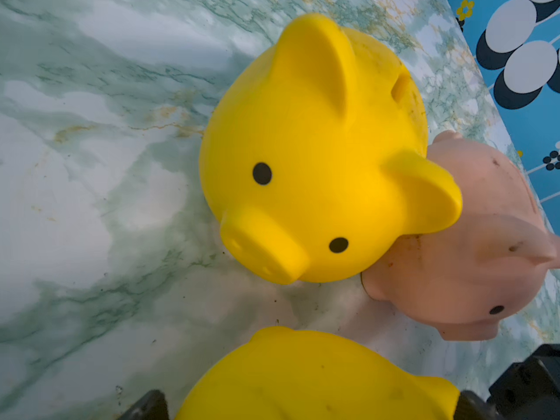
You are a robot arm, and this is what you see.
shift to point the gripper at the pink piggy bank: 0.08 m to the right, 0.00 m up
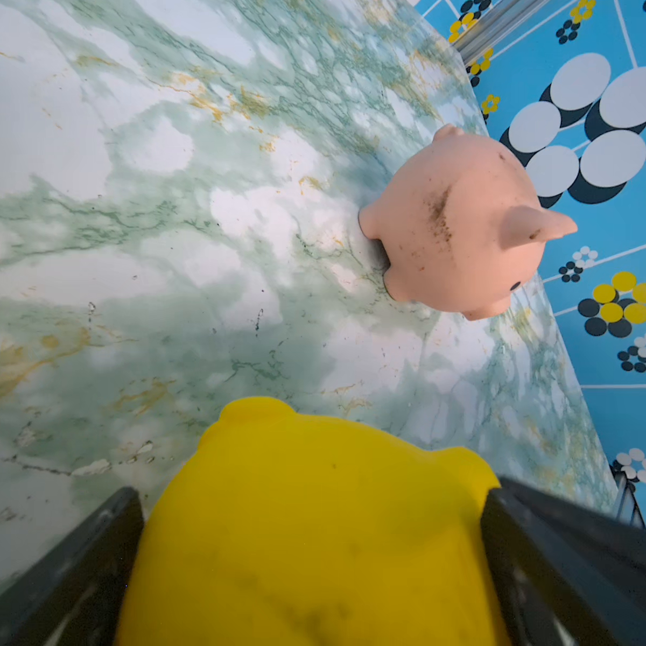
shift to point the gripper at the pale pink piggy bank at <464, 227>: 0.10 m to the right, 0.03 m up
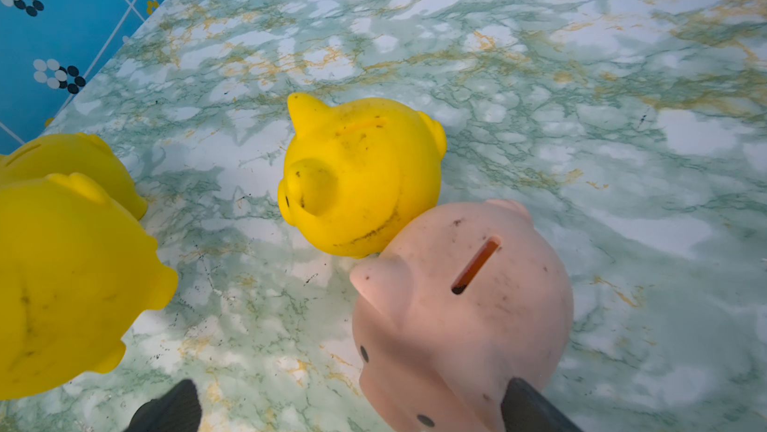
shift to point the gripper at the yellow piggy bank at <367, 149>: 0.01 m to the right, 0.04 m up
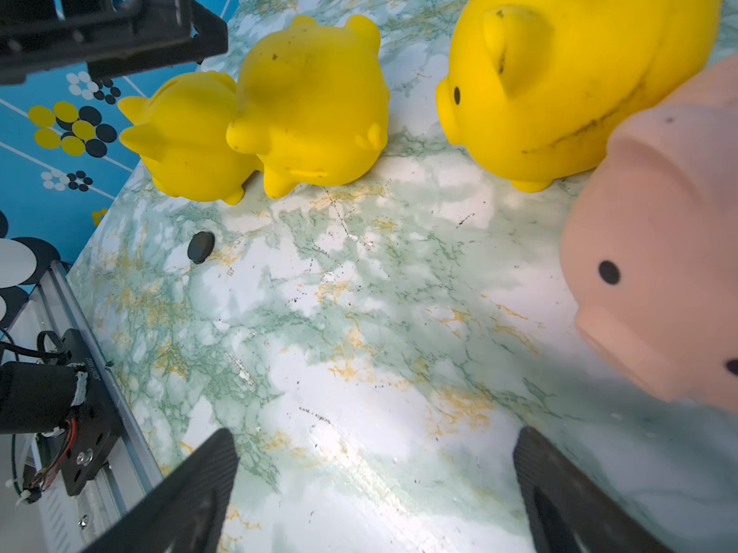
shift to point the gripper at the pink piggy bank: 0.08 m to the right, 0.06 m up
